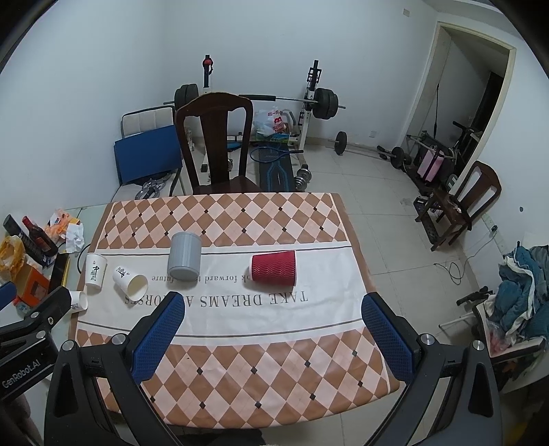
Width of the red ribbed paper cup @ (275, 268) please. Tell me briefly. -> 7.7 centimetres wide.
Along whichever side is longest, how long is the red ribbed paper cup @ (275, 268)? Tell me briefly. -> Roughly 11.1 centimetres at its longest.
What distance separates the grey ribbed mug from the camera? Tell me briefly. -> Somewhere near 48.3 centimetres.
the depth at the red ribbed paper cup @ (275, 268)? Tell me briefly. -> About 49.8 centimetres from the camera.
